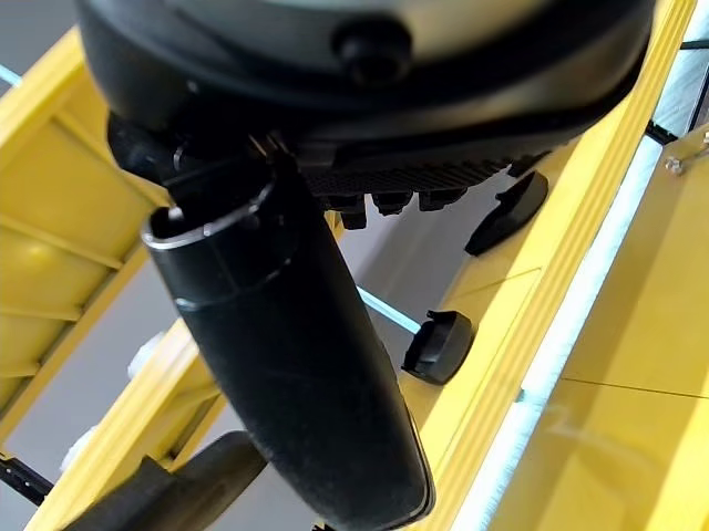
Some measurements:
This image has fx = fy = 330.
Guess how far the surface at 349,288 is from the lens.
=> 7cm
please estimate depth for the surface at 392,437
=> 7cm
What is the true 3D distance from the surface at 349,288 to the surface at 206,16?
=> 5cm
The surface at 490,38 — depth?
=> 4cm
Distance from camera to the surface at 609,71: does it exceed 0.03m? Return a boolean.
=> true
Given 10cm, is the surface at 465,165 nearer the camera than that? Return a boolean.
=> true
